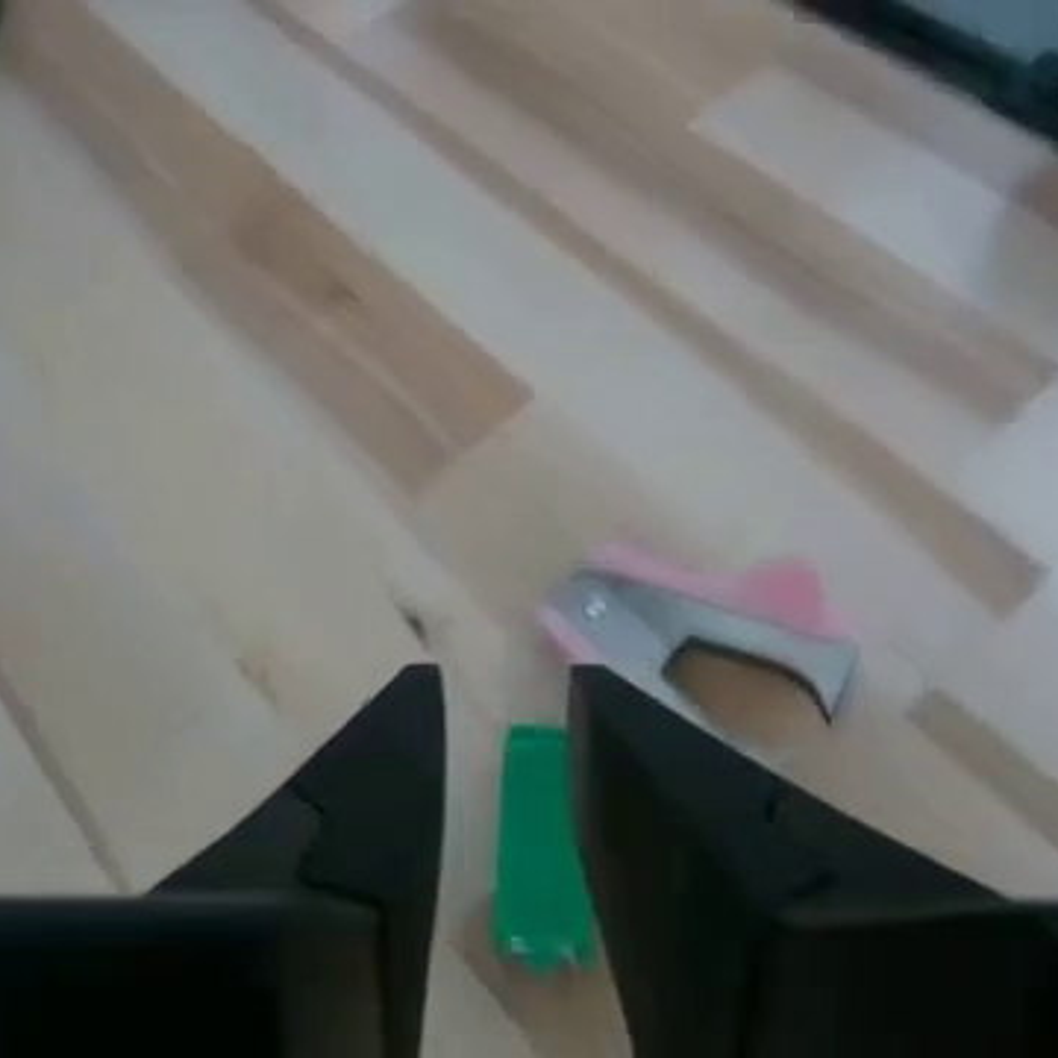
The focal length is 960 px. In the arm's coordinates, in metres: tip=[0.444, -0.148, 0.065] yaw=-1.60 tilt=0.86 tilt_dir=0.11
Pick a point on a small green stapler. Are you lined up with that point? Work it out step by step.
Small green stapler: pixel (539, 853)
Spot straight below the gripper: (540, 811)
Gap right in the image ≈ -0.001 m
Gap up in the image ≈ -0.007 m
Image right, in the arm's axes = (cos(yaw), sin(yaw)) = (cos(-1.60), sin(-1.60)) = (-0.029, -1.000)
Image up, in the arm's axes = (-sin(yaw), cos(yaw)) = (1.000, -0.029)
Move = gap right × image right + gap up × image up = -0.001 × (-0.029, -1.000) + (-0.007) × (1.000, -0.029) = (-0.007, 0.001) m
Goal = tip + move = (0.444, -0.148) + (-0.007, 0.001) = (0.437, -0.147) m
Distance to move = √((-0.007)² + 0.001²) = 0.007 m
Lined up (within 0.02 m)? 0.007 < 0.02, so yes
